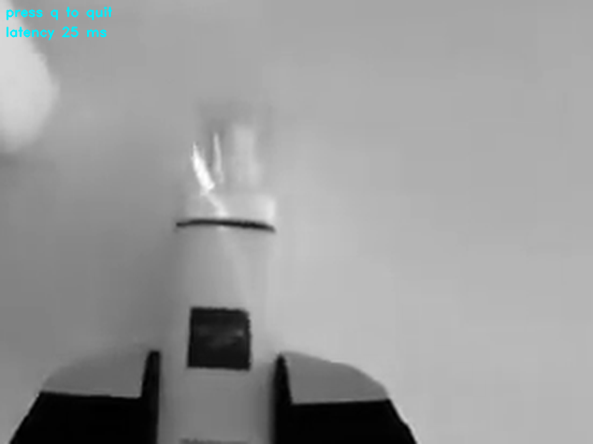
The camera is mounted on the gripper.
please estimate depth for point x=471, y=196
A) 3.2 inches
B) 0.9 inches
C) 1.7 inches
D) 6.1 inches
D
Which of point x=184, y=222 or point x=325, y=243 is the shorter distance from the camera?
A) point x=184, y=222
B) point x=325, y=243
A
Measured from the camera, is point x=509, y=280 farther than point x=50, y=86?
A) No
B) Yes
A
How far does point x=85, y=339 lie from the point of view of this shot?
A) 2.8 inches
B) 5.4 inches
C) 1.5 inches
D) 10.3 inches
B
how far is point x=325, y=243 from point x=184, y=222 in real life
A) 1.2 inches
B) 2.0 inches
B
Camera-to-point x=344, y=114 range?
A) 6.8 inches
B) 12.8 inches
A
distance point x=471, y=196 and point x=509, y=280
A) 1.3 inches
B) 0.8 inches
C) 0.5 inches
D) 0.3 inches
A
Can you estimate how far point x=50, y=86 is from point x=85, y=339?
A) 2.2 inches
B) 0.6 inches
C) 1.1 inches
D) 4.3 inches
D
